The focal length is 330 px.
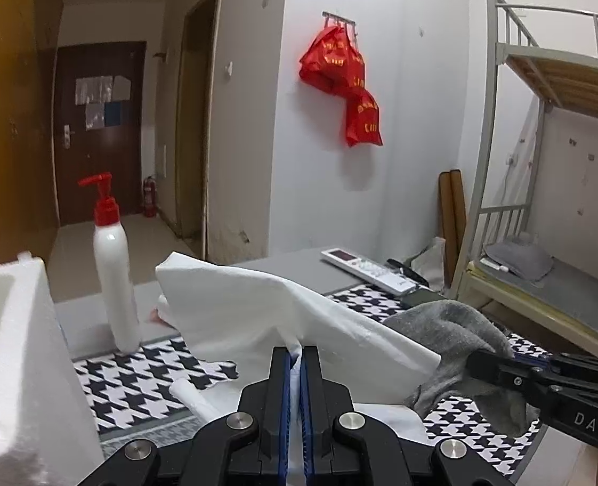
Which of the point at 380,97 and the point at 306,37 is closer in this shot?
the point at 306,37

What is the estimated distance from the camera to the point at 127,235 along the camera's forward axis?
2.822 meters

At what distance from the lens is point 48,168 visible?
2492 millimetres

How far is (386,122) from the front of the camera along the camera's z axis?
169.9 cm

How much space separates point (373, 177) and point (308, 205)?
1.498 ft

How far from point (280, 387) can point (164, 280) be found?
6.4cm

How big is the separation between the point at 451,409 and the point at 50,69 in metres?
3.813

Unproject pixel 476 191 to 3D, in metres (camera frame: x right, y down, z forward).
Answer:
(0.768, -0.236, 1.265)

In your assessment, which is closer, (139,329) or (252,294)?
(252,294)

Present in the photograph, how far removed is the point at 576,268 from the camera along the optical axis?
59.40 inches

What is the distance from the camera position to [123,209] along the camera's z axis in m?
3.409

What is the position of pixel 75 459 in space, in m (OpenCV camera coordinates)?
(-0.107, 0.100, 0.103)

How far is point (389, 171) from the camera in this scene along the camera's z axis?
1829mm

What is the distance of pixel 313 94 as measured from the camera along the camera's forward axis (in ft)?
4.543

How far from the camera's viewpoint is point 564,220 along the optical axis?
63.95 inches

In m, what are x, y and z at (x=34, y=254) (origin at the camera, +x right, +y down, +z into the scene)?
(-1.801, 0.032, 1.709)

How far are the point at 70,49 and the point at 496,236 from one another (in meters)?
4.176

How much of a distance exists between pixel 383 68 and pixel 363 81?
321 millimetres

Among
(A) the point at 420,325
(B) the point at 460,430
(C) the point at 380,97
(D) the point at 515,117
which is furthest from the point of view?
(D) the point at 515,117

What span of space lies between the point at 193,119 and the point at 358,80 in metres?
1.641

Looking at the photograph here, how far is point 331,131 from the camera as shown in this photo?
150.1 centimetres

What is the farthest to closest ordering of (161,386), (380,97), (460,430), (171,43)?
(171,43), (380,97), (161,386), (460,430)

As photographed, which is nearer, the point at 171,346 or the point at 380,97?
the point at 171,346
